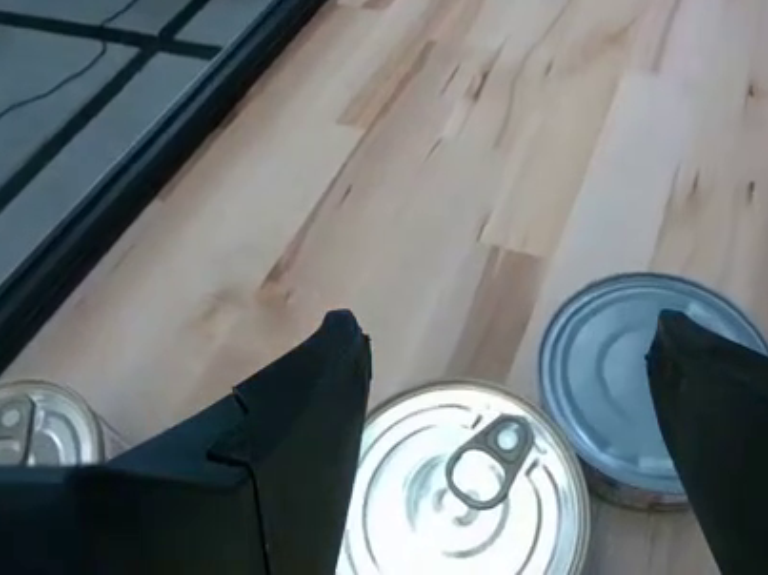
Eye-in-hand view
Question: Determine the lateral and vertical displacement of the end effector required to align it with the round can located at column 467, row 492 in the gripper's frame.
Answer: Left: 4 mm / down: 89 mm

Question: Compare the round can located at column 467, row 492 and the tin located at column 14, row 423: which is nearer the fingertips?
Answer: The round can

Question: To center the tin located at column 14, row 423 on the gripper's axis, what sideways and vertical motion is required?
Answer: Left: 173 mm / down: 87 mm

